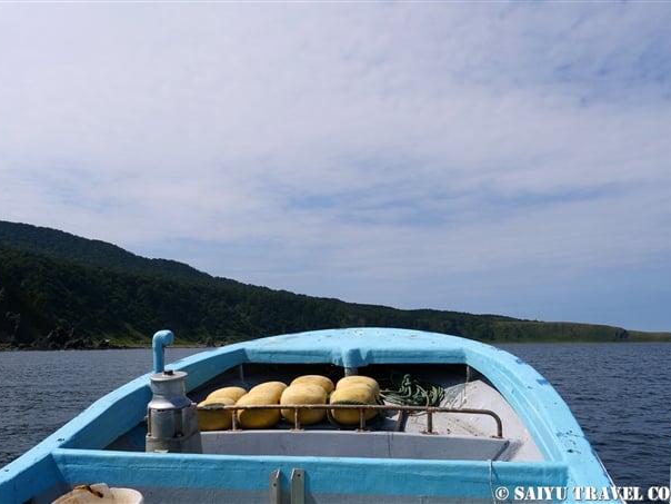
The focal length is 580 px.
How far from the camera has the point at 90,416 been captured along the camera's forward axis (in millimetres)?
4835

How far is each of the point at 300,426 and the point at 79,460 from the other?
7.90 ft

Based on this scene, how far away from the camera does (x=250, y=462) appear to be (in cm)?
368

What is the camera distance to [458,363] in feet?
25.3

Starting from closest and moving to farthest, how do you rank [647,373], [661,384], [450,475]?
[450,475] < [661,384] < [647,373]

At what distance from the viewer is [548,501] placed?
11.4ft

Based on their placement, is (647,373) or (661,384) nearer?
(661,384)

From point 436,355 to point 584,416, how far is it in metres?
23.7

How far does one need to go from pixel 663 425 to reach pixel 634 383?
23062 millimetres

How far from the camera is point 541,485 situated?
352 centimetres

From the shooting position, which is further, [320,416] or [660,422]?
[660,422]

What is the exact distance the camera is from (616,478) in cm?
1587

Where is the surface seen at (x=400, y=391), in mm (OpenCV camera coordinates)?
(809, 1733, 7225)

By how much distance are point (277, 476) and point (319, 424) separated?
101 inches

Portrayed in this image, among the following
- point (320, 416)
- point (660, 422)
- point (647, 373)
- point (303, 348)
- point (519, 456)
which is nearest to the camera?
point (519, 456)

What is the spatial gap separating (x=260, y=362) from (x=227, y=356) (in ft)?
1.68

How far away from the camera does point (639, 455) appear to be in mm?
19573

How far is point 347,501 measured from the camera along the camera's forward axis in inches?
142

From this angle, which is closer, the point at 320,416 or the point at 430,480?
the point at 430,480

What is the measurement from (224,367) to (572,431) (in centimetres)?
461

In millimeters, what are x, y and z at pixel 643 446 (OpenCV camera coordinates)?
(11312, 7150, 21167)

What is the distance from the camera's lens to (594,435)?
23104 mm

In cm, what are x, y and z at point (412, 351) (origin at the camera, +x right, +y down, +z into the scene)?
(102, 131, 764)
